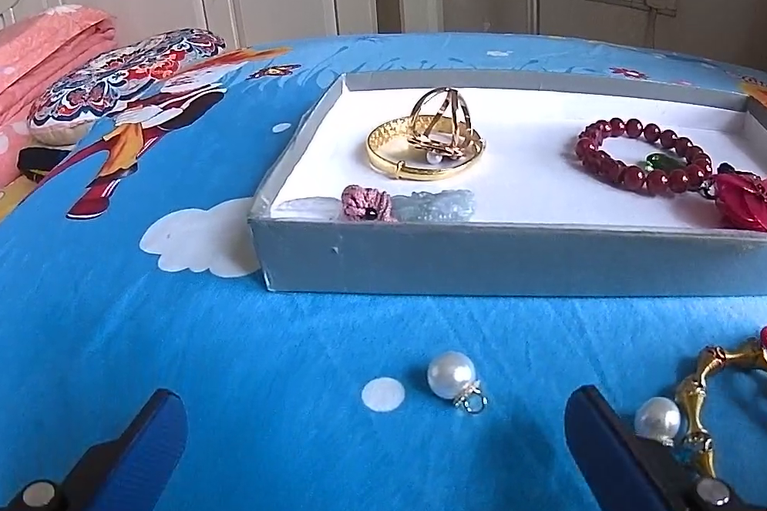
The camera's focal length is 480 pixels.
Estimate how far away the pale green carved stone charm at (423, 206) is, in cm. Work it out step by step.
True size: about 3.3 cm
Edges: (392, 206), (474, 206)
Apparent size = 474 - 392 = 82 px
Depth = focal length * true size / apparent size = 480 * 3.3 / 82 = 19.3 cm
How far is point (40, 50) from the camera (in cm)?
78.8
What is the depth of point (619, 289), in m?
0.153
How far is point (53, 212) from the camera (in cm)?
25.2
